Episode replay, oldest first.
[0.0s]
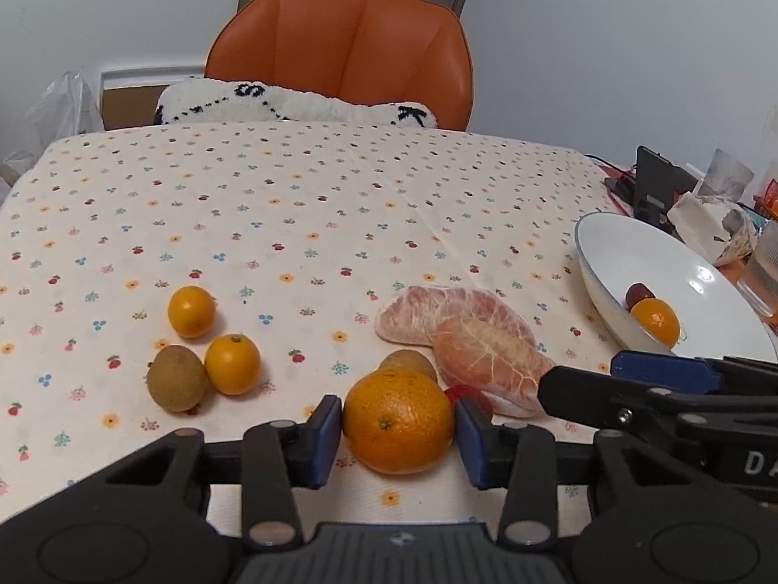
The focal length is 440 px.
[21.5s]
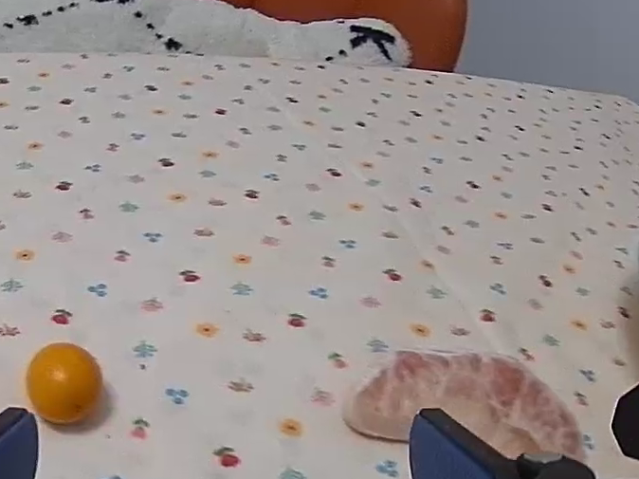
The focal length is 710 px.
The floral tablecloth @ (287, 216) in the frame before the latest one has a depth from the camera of 11.5 inches.
